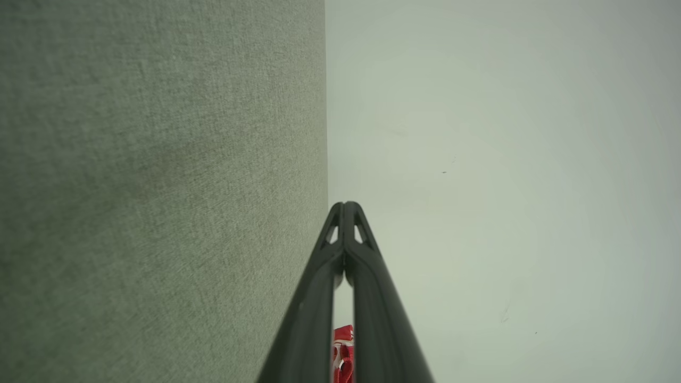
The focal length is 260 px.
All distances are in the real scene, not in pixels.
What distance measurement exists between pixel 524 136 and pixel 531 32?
145 millimetres

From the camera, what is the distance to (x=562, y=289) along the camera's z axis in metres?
0.42

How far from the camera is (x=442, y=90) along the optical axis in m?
0.38

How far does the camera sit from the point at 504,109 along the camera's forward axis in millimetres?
370

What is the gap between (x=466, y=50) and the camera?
35.5 cm

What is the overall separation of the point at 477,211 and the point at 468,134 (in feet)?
0.41

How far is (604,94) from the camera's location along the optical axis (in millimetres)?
355

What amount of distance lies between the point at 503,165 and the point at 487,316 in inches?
12.46

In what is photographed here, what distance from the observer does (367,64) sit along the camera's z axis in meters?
0.40

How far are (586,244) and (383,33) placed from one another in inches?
18.33

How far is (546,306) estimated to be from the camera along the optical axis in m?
0.44

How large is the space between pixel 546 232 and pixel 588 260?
9.7cm

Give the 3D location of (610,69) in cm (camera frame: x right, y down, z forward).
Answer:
(39.5, -16.9, 34.5)

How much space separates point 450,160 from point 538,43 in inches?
7.79

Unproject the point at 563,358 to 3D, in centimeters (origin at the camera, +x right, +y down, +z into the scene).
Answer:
(44.2, 33.8, 47.2)

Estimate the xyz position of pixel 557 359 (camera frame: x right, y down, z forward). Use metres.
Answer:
(0.432, 0.342, 0.475)

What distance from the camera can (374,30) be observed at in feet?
1.24

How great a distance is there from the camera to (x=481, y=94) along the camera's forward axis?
368 millimetres
